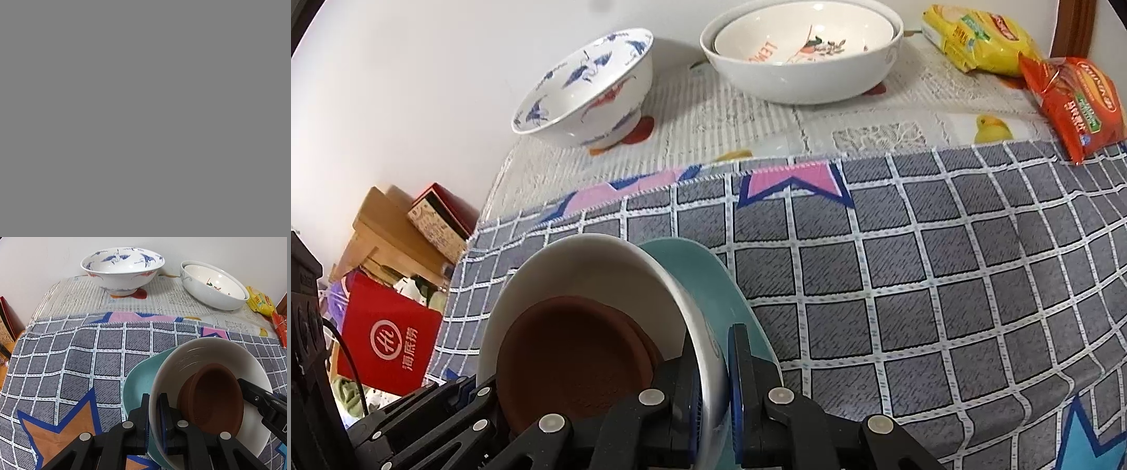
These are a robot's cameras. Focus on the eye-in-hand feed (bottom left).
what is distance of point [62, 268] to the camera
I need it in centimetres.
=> Somewhere near 31.0 cm.
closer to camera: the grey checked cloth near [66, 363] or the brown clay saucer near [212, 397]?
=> Should be the brown clay saucer.
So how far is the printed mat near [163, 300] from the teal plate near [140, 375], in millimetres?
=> It's about 197 mm.
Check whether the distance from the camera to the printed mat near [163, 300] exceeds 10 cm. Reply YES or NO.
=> YES
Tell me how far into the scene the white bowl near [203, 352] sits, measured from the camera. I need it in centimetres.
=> About 12.2 cm.
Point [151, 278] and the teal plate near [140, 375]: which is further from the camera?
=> Point [151, 278] is more distant.
